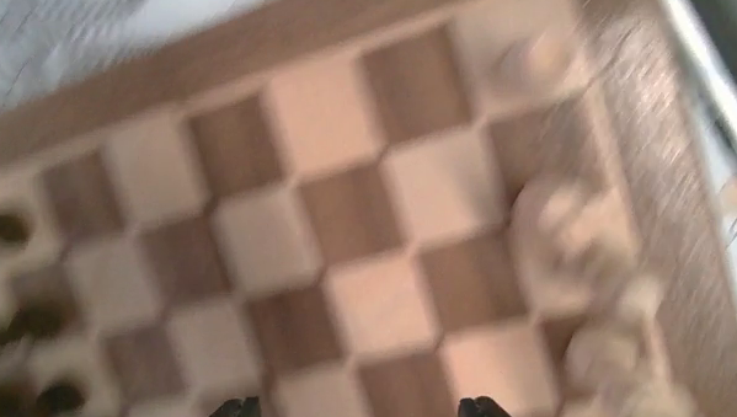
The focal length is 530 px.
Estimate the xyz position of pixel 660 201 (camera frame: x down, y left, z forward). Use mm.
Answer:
(-2, -83, 154)

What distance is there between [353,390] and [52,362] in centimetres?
11.3

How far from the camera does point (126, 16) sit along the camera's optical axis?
195 mm

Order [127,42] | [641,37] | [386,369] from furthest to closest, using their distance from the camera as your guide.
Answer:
[127,42], [386,369], [641,37]

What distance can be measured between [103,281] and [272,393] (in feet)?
0.231

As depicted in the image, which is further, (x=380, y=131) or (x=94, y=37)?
(x=94, y=37)

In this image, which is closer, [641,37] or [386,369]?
[641,37]

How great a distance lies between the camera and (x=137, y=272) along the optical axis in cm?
17.8

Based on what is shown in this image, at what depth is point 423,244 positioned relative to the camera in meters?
0.164

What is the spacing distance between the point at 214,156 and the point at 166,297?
0.051 metres

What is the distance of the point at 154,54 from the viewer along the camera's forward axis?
0.169 m

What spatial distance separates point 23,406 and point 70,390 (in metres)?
0.023

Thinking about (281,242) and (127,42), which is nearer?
(281,242)

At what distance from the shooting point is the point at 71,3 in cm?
19.7

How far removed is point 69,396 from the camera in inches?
7.32

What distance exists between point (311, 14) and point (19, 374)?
0.552ft

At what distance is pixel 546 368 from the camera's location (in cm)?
16.4

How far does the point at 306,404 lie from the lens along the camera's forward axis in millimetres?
175

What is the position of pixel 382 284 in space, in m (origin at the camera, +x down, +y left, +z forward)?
(0.024, -0.004, 0.167)

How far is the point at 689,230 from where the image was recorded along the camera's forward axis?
0.506 feet

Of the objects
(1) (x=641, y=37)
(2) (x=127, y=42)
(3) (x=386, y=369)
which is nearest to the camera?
(1) (x=641, y=37)

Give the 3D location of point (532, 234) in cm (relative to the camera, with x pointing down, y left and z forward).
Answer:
(0.8, -4.8, 16.0)

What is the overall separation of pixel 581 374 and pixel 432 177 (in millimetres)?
73
